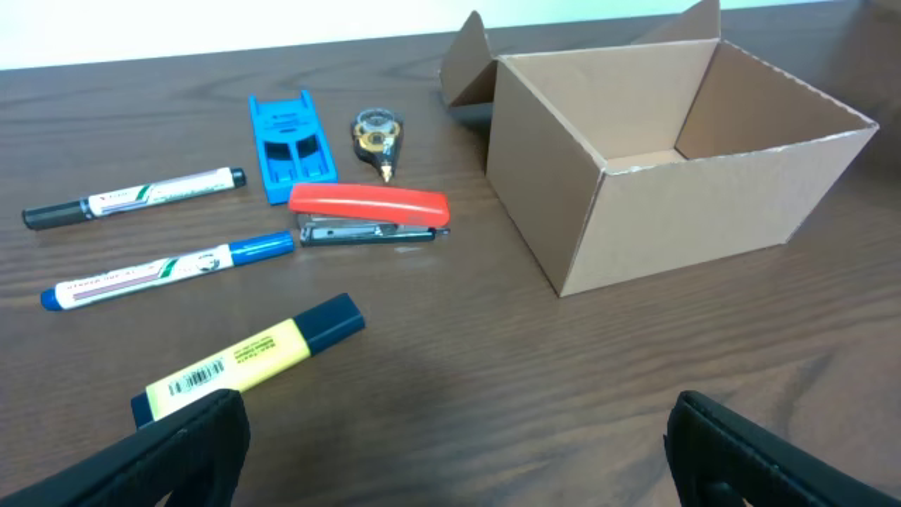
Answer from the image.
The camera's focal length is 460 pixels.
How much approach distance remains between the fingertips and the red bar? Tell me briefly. Approximately 21.3 cm.
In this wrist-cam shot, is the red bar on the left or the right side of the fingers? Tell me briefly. The red bar? left.
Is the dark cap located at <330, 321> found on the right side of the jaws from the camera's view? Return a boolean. false
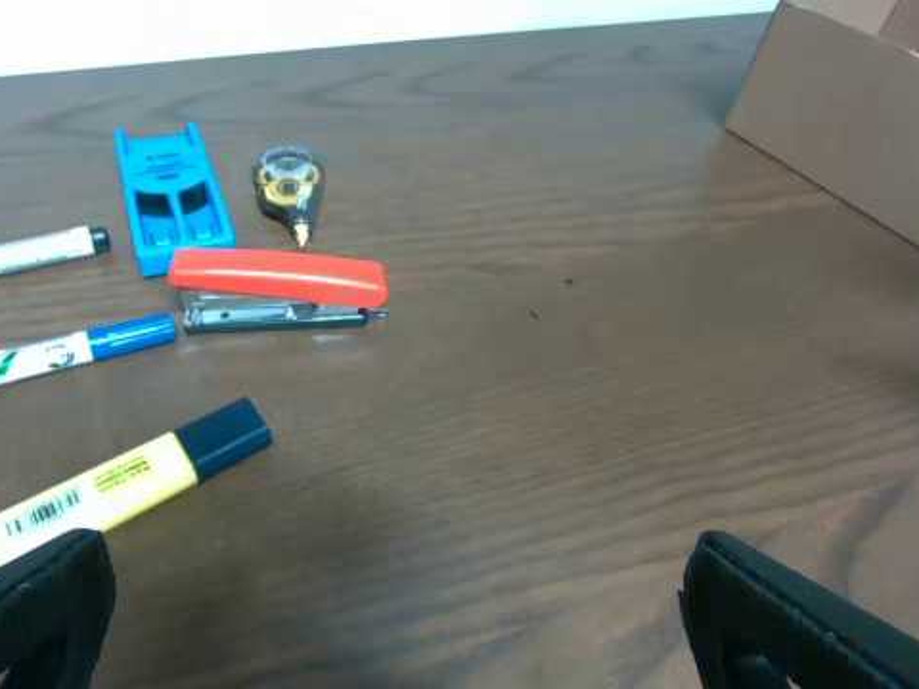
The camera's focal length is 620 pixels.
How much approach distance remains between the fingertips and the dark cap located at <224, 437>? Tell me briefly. Approximately 13.9 cm.
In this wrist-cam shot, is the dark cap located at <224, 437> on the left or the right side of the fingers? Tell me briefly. The dark cap located at <224, 437>? left.
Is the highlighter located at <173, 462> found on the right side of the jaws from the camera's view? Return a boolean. false
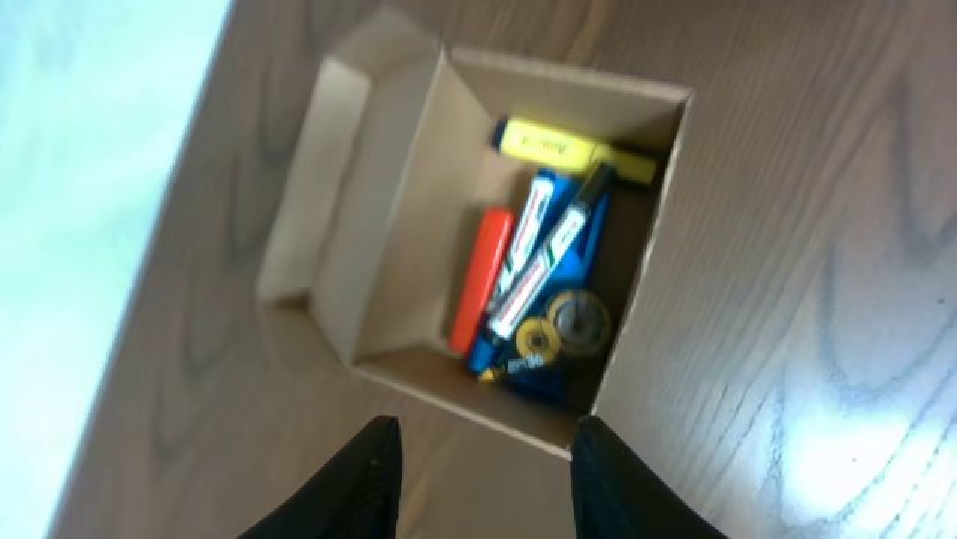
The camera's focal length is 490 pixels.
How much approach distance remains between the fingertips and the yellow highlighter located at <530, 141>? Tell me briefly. Approximately 27.9 cm.
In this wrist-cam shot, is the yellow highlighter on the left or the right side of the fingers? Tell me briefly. The yellow highlighter? right.
